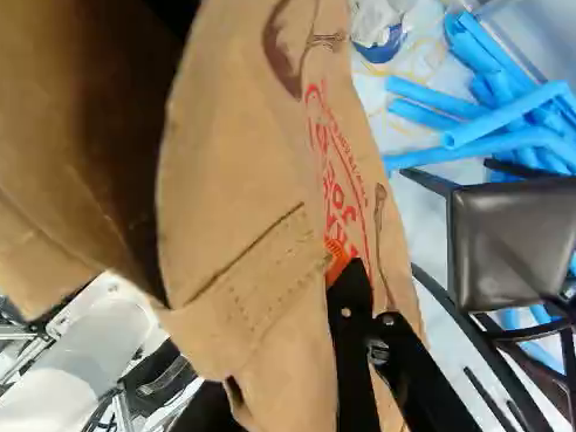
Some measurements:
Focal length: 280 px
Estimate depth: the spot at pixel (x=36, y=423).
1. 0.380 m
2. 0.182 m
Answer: 1
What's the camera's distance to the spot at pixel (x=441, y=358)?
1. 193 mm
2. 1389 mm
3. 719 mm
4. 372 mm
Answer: 2
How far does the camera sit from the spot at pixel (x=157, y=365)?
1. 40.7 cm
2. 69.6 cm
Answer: 2
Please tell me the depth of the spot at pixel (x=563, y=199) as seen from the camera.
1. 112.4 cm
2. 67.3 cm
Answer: 2
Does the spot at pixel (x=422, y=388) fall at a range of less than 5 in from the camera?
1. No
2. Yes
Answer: 2
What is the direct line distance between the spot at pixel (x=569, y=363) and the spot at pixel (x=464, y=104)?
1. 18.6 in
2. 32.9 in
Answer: 2
